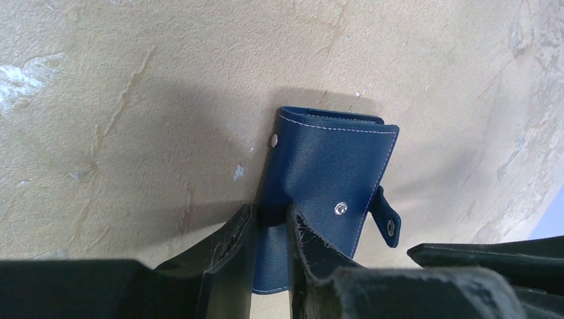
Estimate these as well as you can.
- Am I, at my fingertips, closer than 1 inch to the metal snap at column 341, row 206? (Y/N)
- N.
